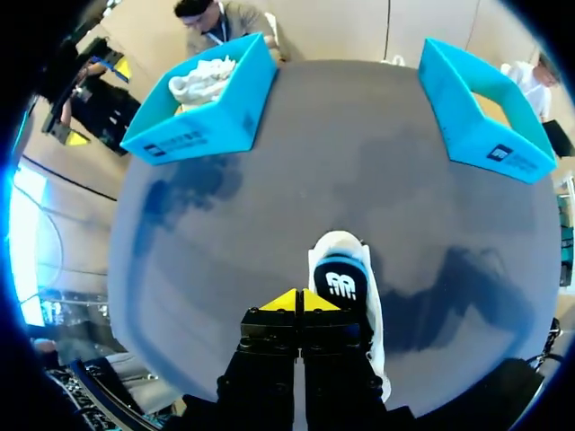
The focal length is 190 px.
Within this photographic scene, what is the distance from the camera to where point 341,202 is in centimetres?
30.3

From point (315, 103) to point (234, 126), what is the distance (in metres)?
0.19

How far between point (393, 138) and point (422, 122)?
0.10 meters

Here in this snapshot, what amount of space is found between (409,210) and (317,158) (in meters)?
0.18

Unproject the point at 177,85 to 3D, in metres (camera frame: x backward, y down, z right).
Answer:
(-0.350, -0.388, -0.353)

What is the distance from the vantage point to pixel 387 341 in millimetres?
239

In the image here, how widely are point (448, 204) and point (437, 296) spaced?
0.540ft

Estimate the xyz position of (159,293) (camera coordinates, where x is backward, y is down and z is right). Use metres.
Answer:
(-0.334, 0.172, -0.336)

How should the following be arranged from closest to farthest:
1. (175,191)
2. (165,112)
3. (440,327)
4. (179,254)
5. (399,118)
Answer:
(440,327) < (399,118) < (179,254) < (175,191) < (165,112)

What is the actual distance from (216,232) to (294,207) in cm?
15.5

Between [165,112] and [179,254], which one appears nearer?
[179,254]

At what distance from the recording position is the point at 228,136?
12.34 inches

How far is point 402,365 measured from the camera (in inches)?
8.67

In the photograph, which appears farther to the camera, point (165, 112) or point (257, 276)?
point (165, 112)

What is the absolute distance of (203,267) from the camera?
0.33 meters

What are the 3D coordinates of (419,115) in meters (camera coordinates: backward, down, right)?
(-0.309, -0.233, 0.262)

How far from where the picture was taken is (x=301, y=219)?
310mm

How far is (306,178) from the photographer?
323 millimetres

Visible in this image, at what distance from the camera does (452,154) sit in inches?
10.55

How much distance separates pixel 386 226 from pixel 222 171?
33.3cm

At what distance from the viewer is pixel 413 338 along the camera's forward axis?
23.1cm

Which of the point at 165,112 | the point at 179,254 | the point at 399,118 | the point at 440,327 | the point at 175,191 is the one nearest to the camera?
the point at 440,327
